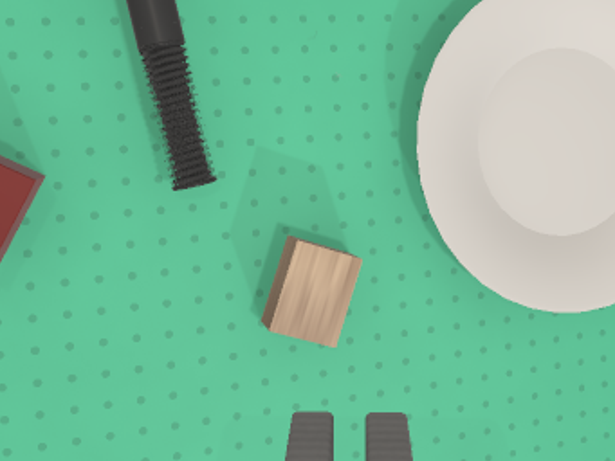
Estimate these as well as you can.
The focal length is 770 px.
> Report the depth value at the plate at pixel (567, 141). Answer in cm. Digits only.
37.9
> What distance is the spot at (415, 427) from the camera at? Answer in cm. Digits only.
38.0
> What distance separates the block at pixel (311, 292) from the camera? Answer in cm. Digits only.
33.9
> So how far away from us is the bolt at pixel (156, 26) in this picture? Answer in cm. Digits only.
30.7
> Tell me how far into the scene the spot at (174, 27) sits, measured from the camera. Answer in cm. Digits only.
31.1
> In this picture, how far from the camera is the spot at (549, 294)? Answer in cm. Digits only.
37.3
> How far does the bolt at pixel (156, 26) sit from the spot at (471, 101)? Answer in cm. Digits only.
14.9
